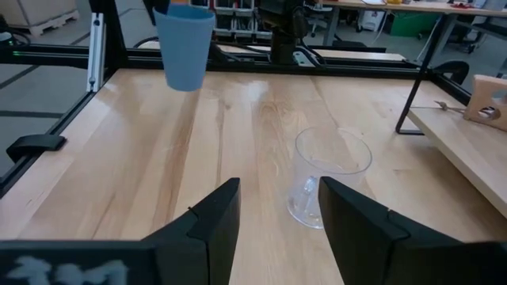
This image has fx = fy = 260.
<question>Would the wooden board seen at (470, 142) sit on the left once the photo is rotated through 180 degrees?</question>
<answer>Yes</answer>
<question>From the camera's view, which way should the gripper move to get away from the blue cup: right or left?</question>
<answer>Right</answer>
